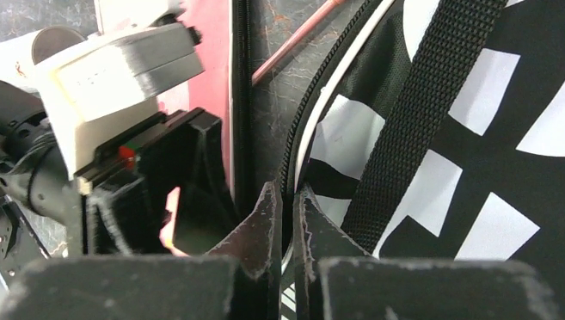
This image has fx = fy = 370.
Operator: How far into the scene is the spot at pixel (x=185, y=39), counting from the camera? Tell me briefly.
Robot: Around 156mm.
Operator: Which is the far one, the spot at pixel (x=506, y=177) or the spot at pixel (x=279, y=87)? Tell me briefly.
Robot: Farther: the spot at pixel (x=279, y=87)
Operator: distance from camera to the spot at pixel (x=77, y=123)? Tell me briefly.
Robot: Depth: 151mm.
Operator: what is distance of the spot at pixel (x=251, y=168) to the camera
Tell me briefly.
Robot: 288mm from the camera.
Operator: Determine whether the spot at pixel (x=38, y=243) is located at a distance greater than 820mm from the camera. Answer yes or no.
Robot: No.
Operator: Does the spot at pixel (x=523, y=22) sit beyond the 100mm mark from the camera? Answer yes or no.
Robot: Yes.
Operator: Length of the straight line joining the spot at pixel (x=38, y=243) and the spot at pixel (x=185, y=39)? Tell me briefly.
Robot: Looks like 502mm.
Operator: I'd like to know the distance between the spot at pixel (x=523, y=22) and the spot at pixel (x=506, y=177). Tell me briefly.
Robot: 83mm
